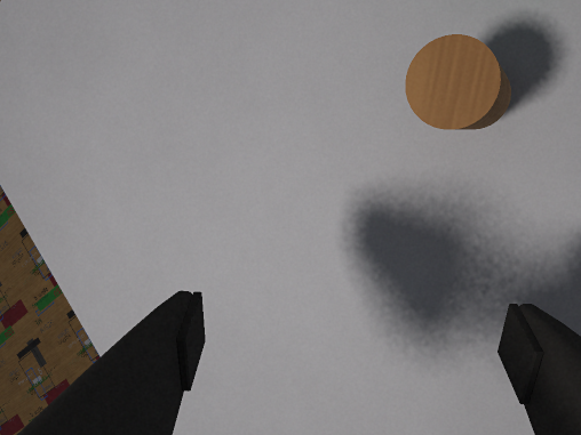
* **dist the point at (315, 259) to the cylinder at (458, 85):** 11.9 centimetres
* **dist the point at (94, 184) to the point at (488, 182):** 20.8 centimetres
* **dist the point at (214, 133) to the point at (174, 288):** 8.7 centimetres
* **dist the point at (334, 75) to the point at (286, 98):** 2.5 centimetres
